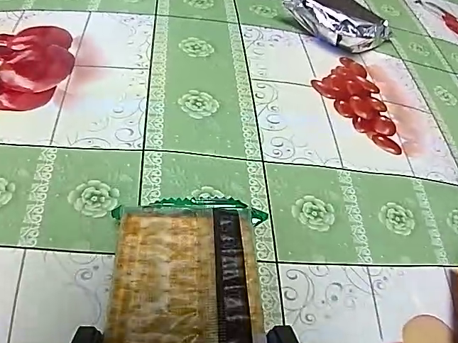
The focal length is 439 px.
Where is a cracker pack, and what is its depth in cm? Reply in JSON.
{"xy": [187, 327], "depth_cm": 11.7}
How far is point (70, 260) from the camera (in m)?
0.175
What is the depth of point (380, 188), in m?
0.221
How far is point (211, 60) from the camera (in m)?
0.263
